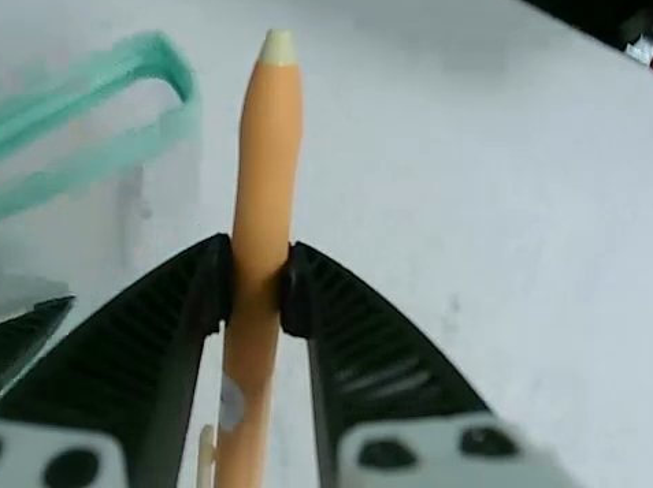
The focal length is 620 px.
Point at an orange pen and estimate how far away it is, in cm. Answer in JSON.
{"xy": [269, 189], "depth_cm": 12.7}
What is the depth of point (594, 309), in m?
0.372
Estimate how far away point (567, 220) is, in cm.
38.9
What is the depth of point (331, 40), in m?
0.407
